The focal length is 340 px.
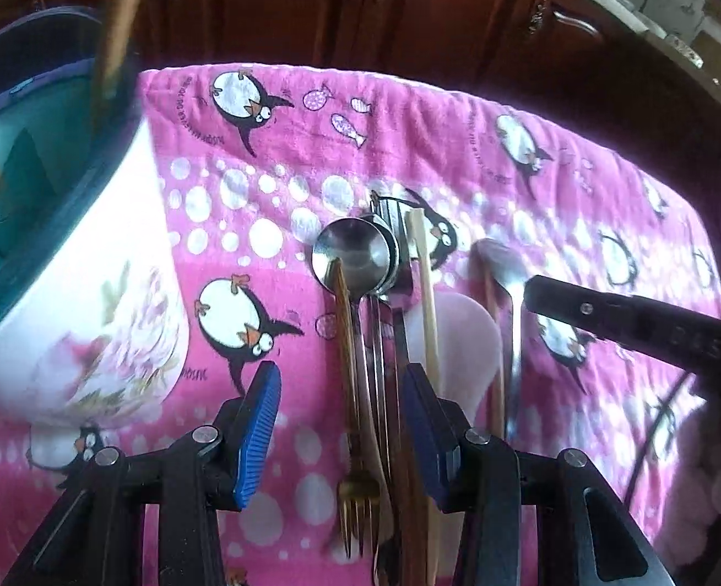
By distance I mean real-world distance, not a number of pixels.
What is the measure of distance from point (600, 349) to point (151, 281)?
0.831ft

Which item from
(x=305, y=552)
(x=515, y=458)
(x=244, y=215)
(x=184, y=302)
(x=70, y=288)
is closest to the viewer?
(x=70, y=288)

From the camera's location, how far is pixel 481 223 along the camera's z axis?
212 millimetres

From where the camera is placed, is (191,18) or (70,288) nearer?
(70,288)

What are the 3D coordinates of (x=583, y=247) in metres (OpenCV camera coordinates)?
(0.175, -0.035, 0.223)

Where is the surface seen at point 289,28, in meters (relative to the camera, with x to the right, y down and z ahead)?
(-0.149, -0.601, 0.589)

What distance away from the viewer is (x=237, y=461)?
0.07 m

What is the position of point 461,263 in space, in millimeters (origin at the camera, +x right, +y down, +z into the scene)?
(61, -18, 198)

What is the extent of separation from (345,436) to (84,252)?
4.85 inches

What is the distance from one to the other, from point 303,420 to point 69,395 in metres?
0.10

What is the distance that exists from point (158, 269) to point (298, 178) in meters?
0.12

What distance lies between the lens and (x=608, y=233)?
0.23 m

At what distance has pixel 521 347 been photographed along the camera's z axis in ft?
0.59

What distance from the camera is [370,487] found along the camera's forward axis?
5.08 inches

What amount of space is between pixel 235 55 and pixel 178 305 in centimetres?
79.1

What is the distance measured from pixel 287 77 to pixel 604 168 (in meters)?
0.27

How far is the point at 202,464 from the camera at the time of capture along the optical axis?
0.07 metres

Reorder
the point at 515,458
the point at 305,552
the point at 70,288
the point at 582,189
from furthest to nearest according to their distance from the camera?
the point at 582,189, the point at 305,552, the point at 515,458, the point at 70,288

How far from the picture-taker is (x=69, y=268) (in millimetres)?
46

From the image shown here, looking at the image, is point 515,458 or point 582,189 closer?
point 515,458

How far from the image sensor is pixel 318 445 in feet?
0.44

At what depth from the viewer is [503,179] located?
212 millimetres

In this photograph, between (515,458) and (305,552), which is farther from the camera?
(305,552)
